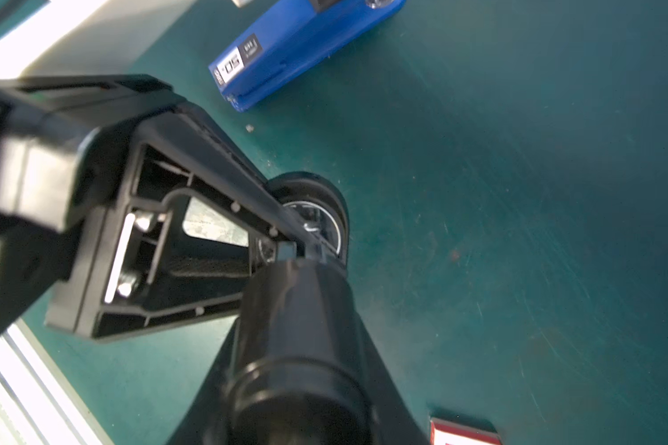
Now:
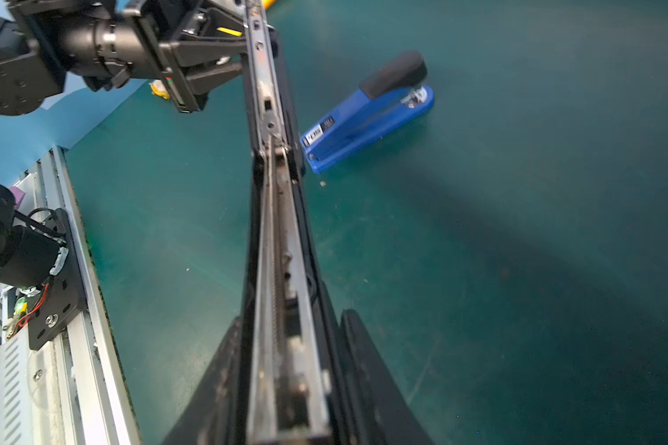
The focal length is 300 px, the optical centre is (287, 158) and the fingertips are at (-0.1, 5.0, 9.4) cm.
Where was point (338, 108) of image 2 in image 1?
[266, 19]
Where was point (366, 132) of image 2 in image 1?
[307, 53]
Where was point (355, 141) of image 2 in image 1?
[293, 67]
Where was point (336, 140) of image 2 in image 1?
[265, 69]
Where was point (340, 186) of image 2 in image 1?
[273, 131]
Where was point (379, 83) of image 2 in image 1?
out of view
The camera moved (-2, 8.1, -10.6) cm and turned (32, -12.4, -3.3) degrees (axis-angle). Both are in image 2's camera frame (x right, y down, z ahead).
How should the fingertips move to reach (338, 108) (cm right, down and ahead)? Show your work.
Match in image 1: (266, 19)
Lens distortion: small
Without the rotation = (266, 19) rotated by (-32, 12.4, 3.3) degrees = (335, 197)
Disparity in y = 197 - 108 = 89 px
Pixels from centre = 197 - 158 = 39 px
Depth = (focal length * move down - pixels from centre * move ahead) / disparity = (300 * 8.1 - 39 * (-10.6)) / 89 = (2430 - (-413.4)) / 89 = 2843.4 / 89 = 31.9 cm
Right of the camera ≈ 5.5 cm
Down from the camera ≈ -5.0 cm
Offset = (right, down, depth) - fingertips = (5.5, -5.0, 31.9) - (-0.1, 5.0, 9.4) = (5.6, -10.0, 22.5) cm
Between the fingers? no
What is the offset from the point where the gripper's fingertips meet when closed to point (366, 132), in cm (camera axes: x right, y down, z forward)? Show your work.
Match in image 1: (307, 53)
Lens distortion: small
Without the rotation = (307, 53) rotated by (-32, 12.4, 3.3) degrees = (375, 229)
Disparity in y = 229 - 132 = 97 px
Pixels from centre = 229 - 158 = 71 px
Depth = (focal length * move down - pixels from centre * move ahead) / disparity = (300 * 8.1 - 71 * (-10.6)) / 97 = (2430 - (-752.6)) / 97 = 3182.6 / 97 = 32.8 cm
Right of the camera = (x - centre x) * depth / focal length = (366 - 287) * 32.8 / 300 = 8.6 cm
Down from the camera = (y - centre y) * depth / focal length = (132 - 158) * 32.8 / 300 = -2.8 cm
Offset = (right, down, depth) - fingertips = (8.6, -2.8, 32.8) - (-0.1, 5.0, 9.4) = (8.7, -7.8, 23.4) cm
Between the fingers? no
